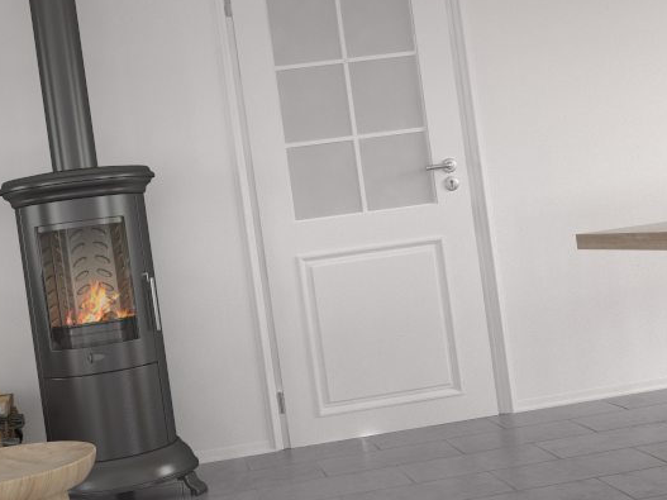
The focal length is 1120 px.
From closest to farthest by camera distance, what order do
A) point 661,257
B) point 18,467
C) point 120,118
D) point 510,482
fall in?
point 18,467, point 510,482, point 120,118, point 661,257

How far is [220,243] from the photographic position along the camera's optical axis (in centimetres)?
450

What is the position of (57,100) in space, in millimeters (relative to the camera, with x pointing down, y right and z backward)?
(-529, -978, -3968)

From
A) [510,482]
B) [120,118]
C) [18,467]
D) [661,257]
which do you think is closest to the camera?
[18,467]

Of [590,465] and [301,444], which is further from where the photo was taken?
[301,444]

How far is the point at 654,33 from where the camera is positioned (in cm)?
477

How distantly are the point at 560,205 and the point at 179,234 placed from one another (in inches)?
62.6

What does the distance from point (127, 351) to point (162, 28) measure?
136cm

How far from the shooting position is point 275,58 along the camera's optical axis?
4557 millimetres

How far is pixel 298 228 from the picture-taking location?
456cm

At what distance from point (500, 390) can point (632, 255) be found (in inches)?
31.6

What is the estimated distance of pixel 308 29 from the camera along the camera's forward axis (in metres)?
4.58

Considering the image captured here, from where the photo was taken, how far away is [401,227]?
4620 mm

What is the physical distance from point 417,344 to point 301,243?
0.63m

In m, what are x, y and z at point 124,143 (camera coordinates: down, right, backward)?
(-0.42, -0.83, -4.44)

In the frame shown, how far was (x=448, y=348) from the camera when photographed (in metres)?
4.65

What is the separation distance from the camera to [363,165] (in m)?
4.61

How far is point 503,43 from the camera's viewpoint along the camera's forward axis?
184 inches

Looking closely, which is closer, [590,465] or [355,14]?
[590,465]

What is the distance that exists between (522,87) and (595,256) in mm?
772

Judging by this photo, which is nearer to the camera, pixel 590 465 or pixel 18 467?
pixel 18 467

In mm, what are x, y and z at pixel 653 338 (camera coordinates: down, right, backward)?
(376, 1359, -4776)

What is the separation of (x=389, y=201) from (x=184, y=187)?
2.76 feet
